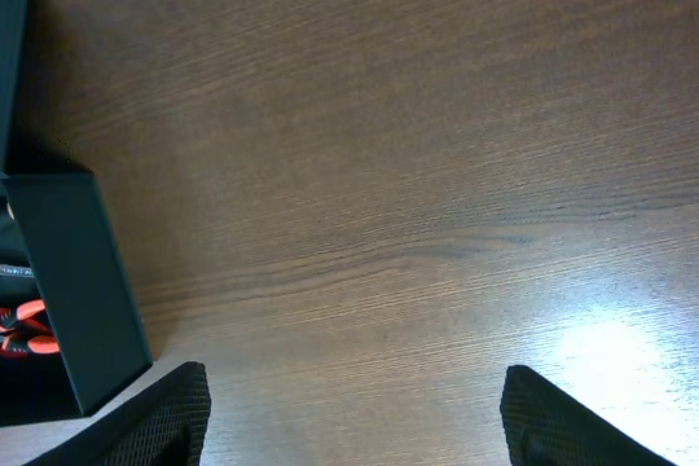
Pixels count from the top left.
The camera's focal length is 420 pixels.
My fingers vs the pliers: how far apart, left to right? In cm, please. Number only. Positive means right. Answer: -30.2
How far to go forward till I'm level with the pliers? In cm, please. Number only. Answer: 22.4
